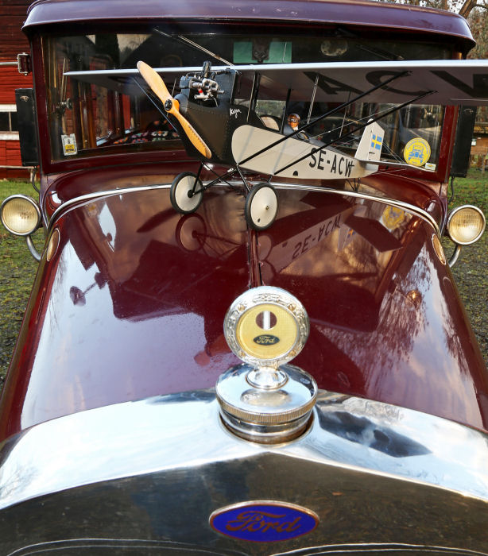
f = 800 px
* **the chrome trim strip at 276,183 distance from the windshield glass at 168,48 (cm):** 43
* **longest extent of the windshield glass at 168,48 (cm):** 101
* **distance camera to the windshield glass at 168,48 (cm):** 198
